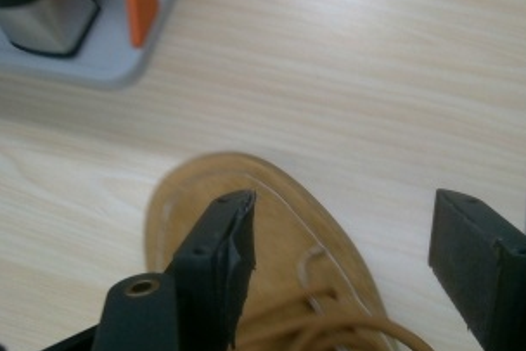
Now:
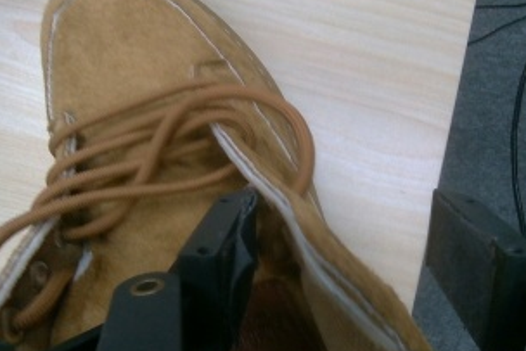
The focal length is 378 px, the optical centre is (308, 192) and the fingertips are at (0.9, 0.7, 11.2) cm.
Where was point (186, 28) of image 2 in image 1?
[286, 217]
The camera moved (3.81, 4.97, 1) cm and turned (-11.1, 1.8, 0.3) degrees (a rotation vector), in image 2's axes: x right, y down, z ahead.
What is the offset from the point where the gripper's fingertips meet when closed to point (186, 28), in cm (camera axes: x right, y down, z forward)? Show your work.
In image 1: (286, 217)
Lens distortion: small
Corrected for the turn = (286, 217) rotated by (11.1, -1.8, -0.3) degrees = (274, 144)
Disparity in y = 144 - 28 = 116 px
Pixels from centre = 144 - 192 = -48 px
Depth = (focal length · move down - pixels from centre · move ahead) / disparity = (378 · 4.97 - (-48) · 1) / 116 = (1878.66 - (-48)) / 116 = 1926.66 / 116 = 16.6 cm
Right of the camera = (x - centre x) · depth / focal length = (186 - 308) · 16.6 / 378 = -5.4 cm
Down from the camera = (y - centre y) · depth / focal length = (28 - 192) · 16.6 / 378 = -7.2 cm
Offset = (right, down, depth) - fingertips = (-5.4, -7.2, 16.6) - (0.9, 0.7, 11.2) = (-6.3, -7.9, 5.4) cm
Is that point where the fingertips would close? no
